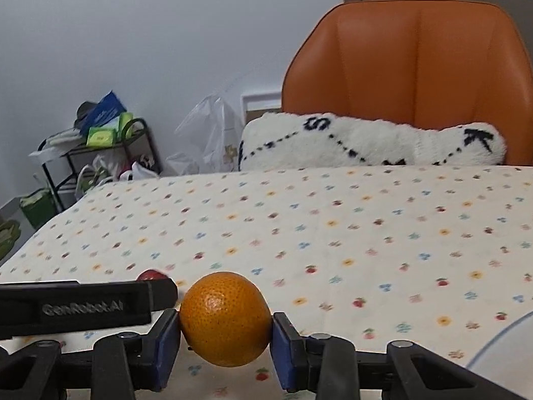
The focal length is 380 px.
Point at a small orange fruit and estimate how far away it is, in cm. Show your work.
Position in the image: (226, 320)
Edge pixels: (203, 277), (247, 362)
Size in the image = √((247 - 203)² + (362 - 277)²) = 96 px
Real size ≈ 3.4 cm
Distance = focal length × real size / size in the image = 380 × 3.4 / 96 = 13.5 cm
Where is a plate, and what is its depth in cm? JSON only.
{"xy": [532, 345], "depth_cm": 11.9}
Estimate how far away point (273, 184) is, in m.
0.365
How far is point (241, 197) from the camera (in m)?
0.358
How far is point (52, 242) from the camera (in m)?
0.368
